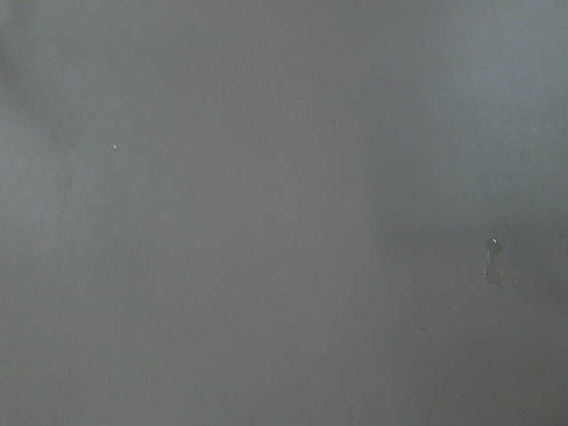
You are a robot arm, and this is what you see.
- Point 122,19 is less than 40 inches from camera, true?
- Yes.
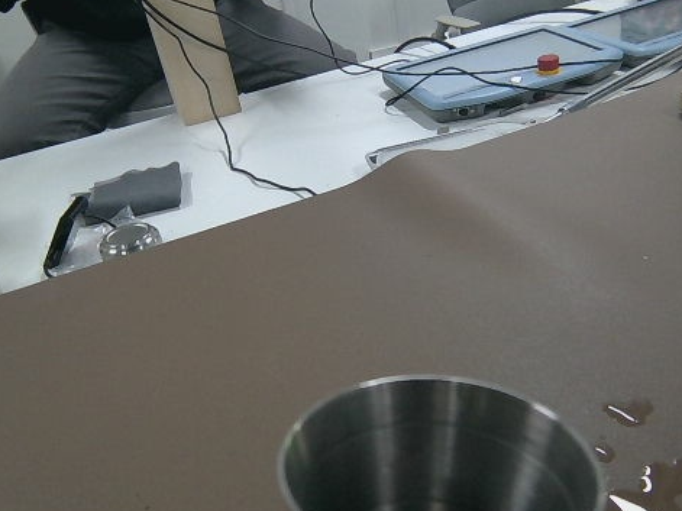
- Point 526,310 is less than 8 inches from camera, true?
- No.
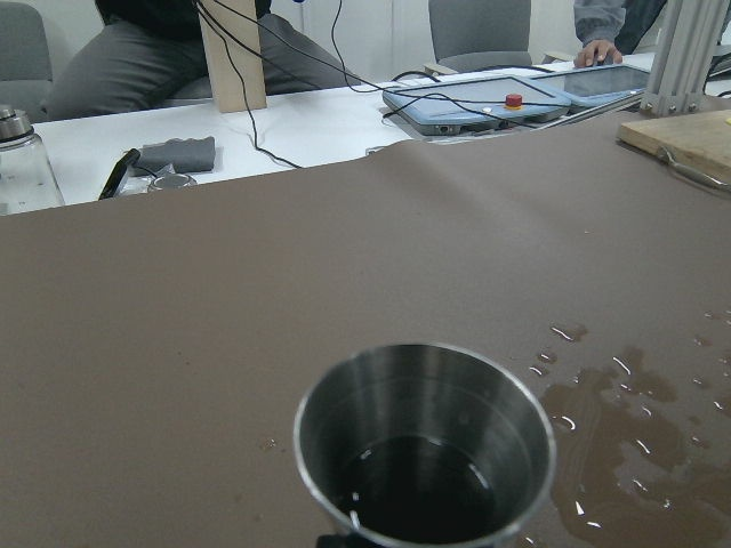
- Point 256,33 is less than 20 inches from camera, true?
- No.
